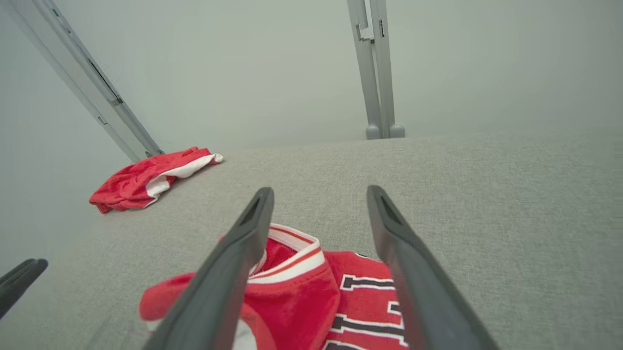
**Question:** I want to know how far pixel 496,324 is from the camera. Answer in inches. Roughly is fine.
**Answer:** 7 inches

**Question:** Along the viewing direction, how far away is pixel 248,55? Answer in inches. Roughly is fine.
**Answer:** 27 inches

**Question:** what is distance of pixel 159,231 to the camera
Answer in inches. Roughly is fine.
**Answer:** 15 inches

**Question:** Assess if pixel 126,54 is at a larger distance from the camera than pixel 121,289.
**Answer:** yes

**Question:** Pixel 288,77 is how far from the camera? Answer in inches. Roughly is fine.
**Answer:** 27 inches

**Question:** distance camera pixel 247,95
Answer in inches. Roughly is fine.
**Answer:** 31 inches

